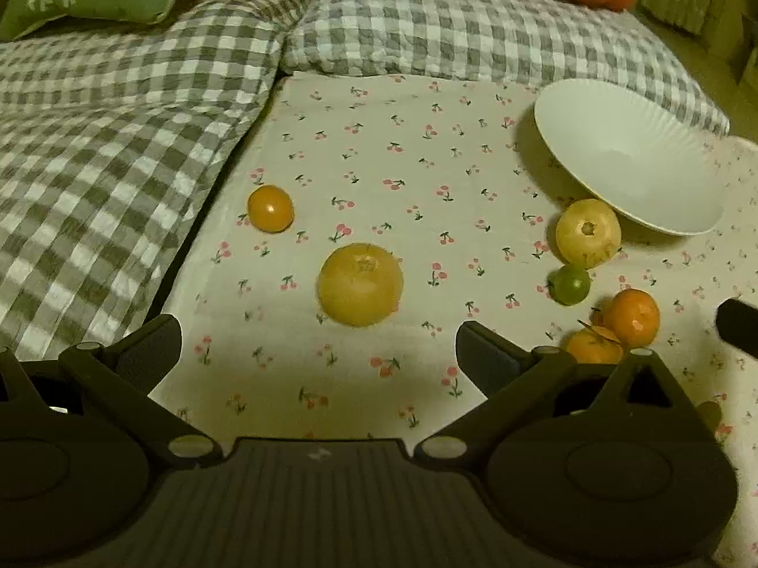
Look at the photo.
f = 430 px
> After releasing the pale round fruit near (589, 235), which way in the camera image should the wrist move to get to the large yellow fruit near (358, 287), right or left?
Left.
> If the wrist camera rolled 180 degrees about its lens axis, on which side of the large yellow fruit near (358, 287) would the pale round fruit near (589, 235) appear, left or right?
Left.
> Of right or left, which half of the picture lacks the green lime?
Left.
